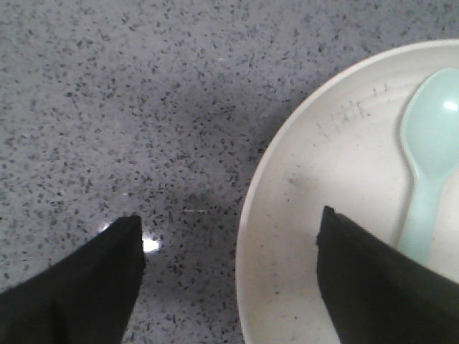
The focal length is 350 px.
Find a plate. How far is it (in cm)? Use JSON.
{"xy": [335, 155], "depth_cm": 17.6}
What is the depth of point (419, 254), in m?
0.171
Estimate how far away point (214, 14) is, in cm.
18.9
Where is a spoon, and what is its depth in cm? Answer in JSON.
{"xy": [429, 128], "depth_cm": 17.2}
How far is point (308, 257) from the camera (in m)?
0.171
